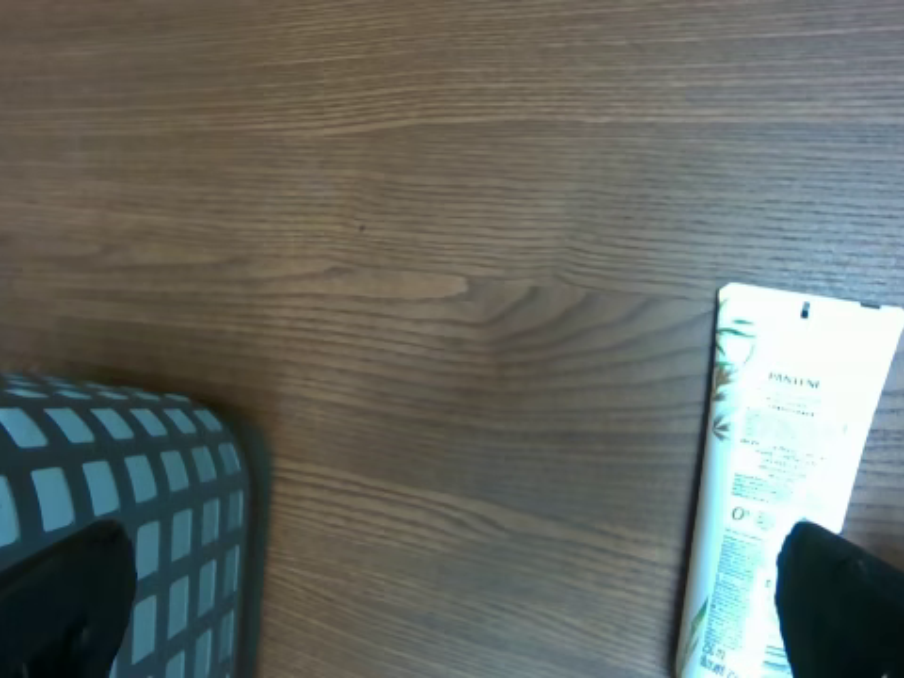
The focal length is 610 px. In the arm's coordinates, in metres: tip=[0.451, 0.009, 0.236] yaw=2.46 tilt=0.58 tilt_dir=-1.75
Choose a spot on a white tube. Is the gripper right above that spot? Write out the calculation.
White tube: at (807, 347)
Spot straight below the gripper: (582, 424)
Gap right in the image: about 0.103 m
Gap up in the image: about 0.040 m
Image right, in the arm's axes = (cos(yaw), sin(yaw)) = (cos(2.46), sin(2.46)) = (-0.777, 0.630)
Image up, in the arm's axes = (-sin(yaw), cos(yaw)) = (-0.630, -0.777)
Move = gap right * image right + gap up * image up = 0.103 * (-0.777, 0.630) + 0.040 * (-0.630, -0.777) = (-0.105, 0.034) m
Goal = tip + move = (0.451, 0.009) + (-0.105, 0.034) = (0.346, 0.043) m
Length of the move = sqrt((-0.105)^2 + 0.034^2) = 0.110 m
Lined up (within 0.02 m)? 0.110 >= 0.02, so no
